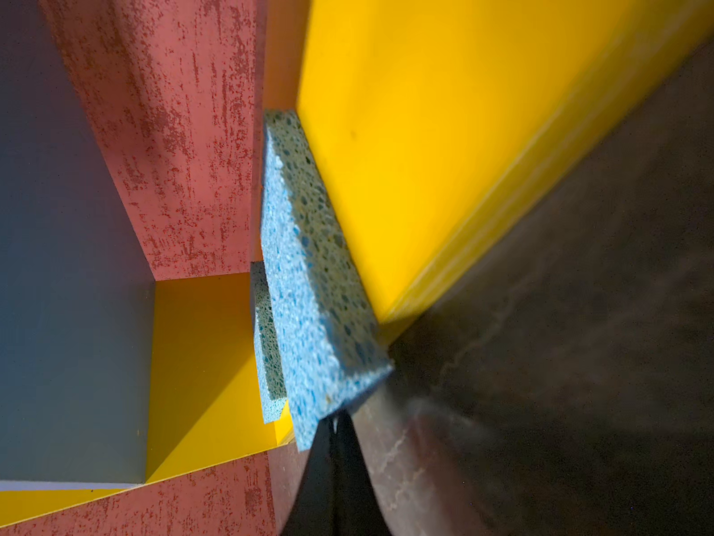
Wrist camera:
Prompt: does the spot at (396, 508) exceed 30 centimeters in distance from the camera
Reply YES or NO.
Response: NO

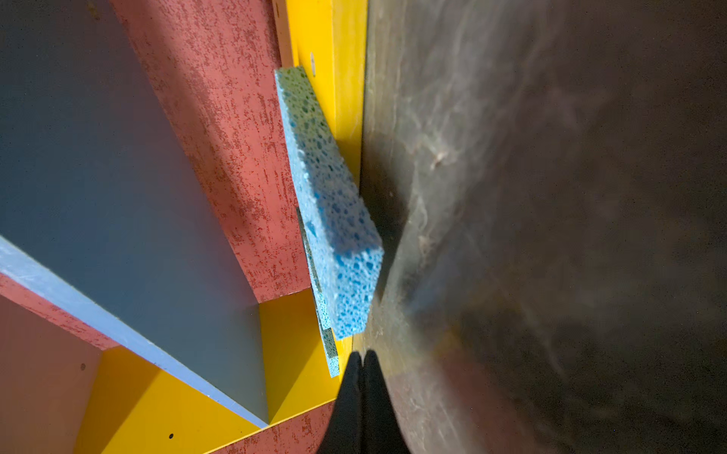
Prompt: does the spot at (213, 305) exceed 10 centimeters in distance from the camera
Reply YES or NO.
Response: YES

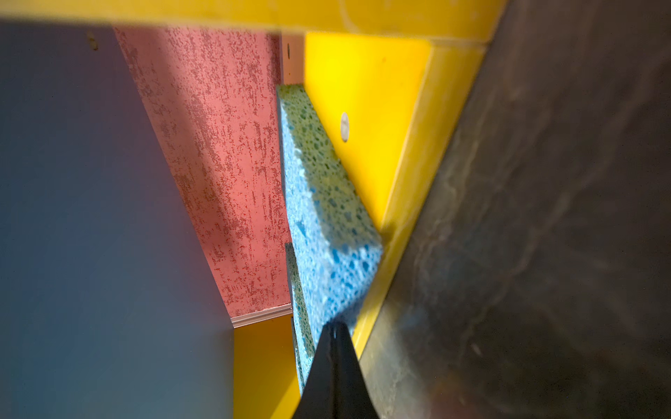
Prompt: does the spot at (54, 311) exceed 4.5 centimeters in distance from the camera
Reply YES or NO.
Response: YES

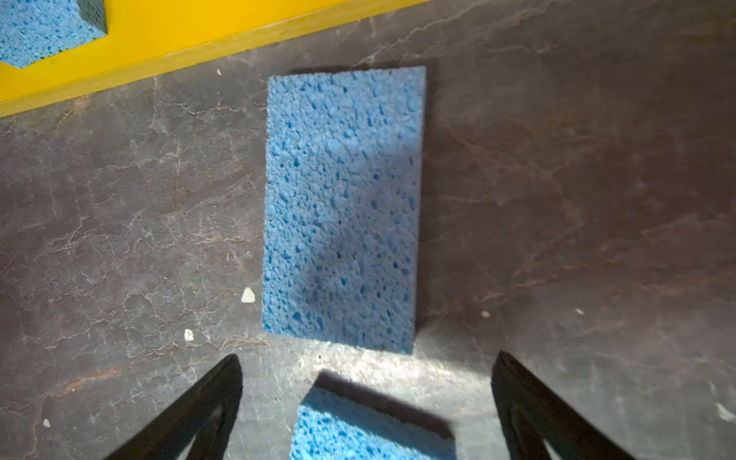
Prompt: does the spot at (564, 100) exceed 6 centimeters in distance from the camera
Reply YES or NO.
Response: YES

